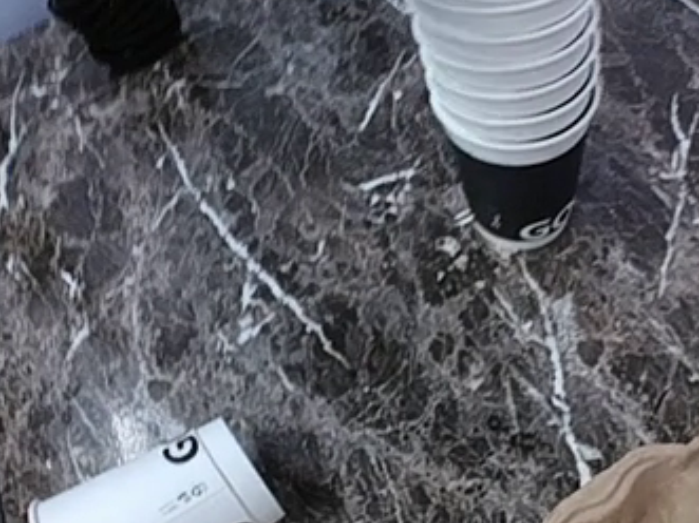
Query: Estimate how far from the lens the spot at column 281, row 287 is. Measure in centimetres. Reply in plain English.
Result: I'd say 45.7 cm.
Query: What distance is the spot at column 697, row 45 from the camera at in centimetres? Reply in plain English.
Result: The camera is 50.0 cm from the spot at column 697, row 45.
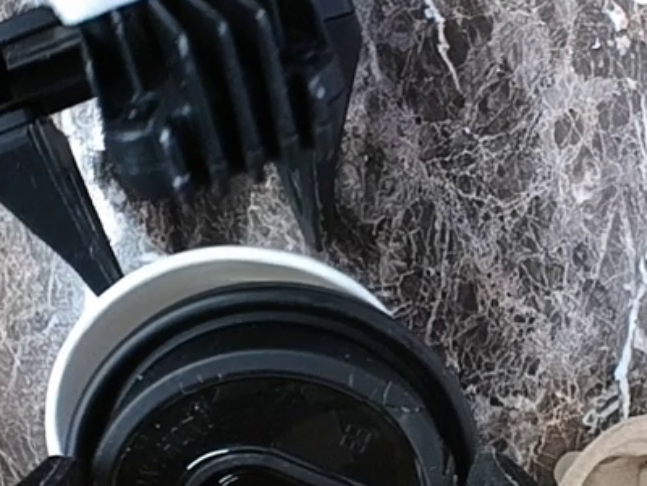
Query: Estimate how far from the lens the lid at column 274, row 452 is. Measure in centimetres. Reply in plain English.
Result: I'd say 9.5 cm.
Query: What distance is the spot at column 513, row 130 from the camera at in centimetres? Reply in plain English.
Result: The camera is 23.0 cm from the spot at column 513, row 130.
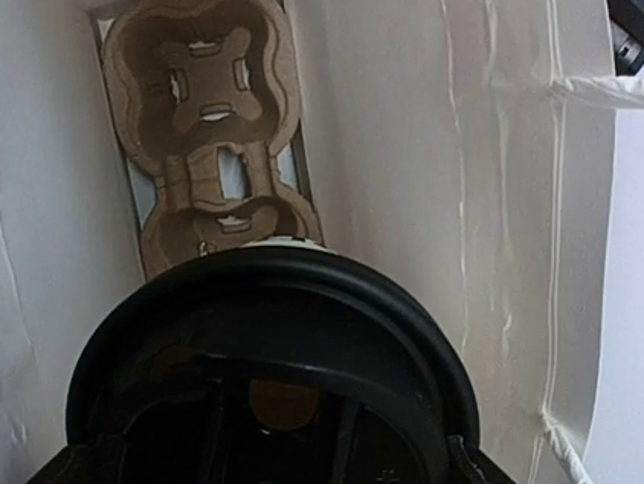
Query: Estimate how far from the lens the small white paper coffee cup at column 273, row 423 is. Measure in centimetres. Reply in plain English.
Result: I'd say 9.0 cm.
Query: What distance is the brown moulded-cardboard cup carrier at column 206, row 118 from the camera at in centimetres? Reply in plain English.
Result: The camera is 28.8 cm from the brown moulded-cardboard cup carrier at column 206, row 118.
